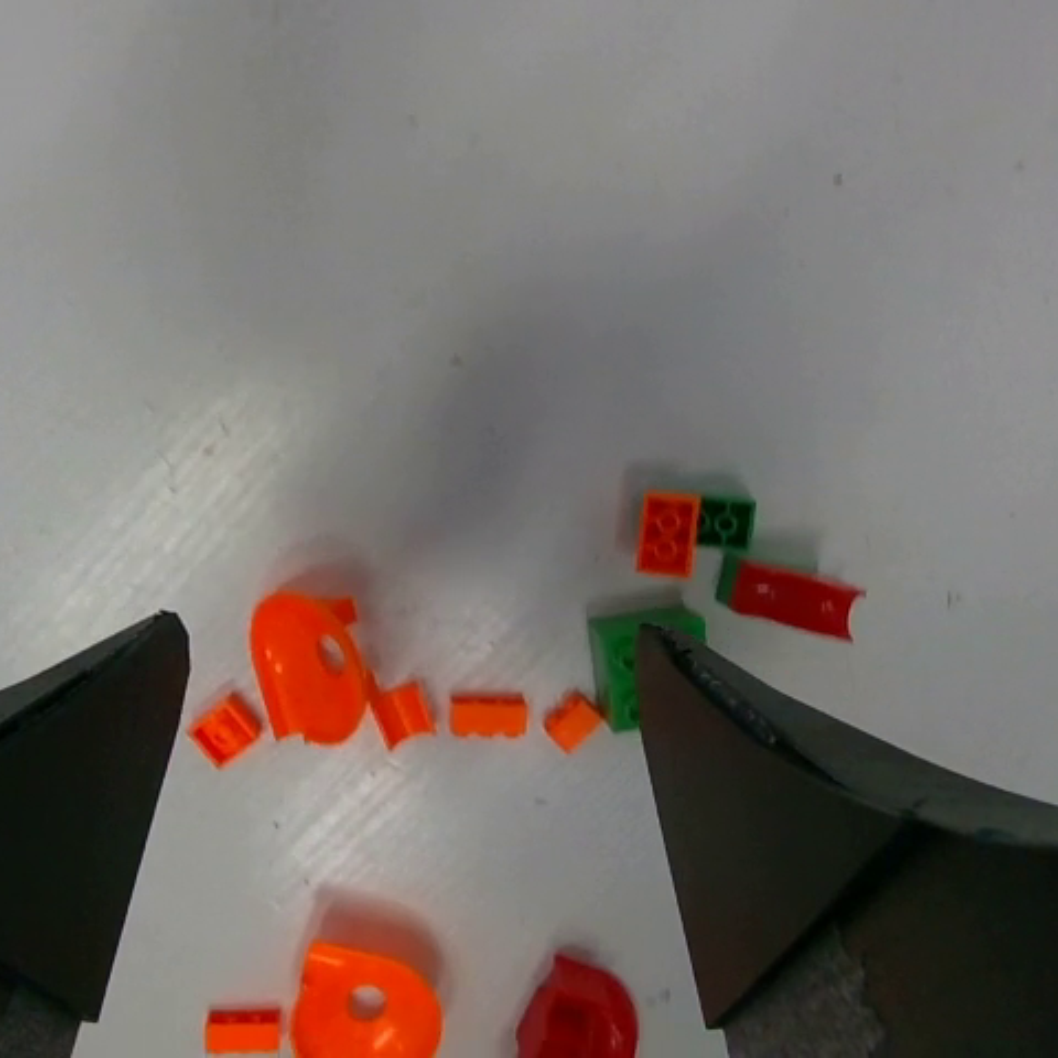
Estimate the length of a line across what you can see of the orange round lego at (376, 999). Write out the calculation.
Physical size ~ 4.3 cm
Endpoints: (298, 999), (437, 999)
Size in pixels = 437 - 298 = 139 px
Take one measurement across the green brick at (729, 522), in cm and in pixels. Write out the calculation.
Physical size ~ 1.5 cm
Endpoints: (701, 519), (754, 525)
Size in pixels = sqrt((754 - 701)**2 + (525 - 519)**2) = 53 px
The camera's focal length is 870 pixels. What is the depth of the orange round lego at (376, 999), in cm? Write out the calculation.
Depth = focal length * physical size / size in pixels = 870 * 4.3 / 139 = 26.9 cm
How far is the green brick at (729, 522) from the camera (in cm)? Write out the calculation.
Depth = focal length * physical size / size in pixels = 870 * 1.5 / 53 = 24.6 cm
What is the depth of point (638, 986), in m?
0.29
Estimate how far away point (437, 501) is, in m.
0.27
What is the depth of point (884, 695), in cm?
28.3
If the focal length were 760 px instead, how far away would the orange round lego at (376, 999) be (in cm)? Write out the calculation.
Depth = focal length * physical size / size in pixels = 760 * 4.3 / 139 = 23.5 cm
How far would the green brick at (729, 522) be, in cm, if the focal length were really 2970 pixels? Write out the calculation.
Depth = focal length * physical size / size in pixels = 2970 * 1.5 / 53 = 84.1 cm
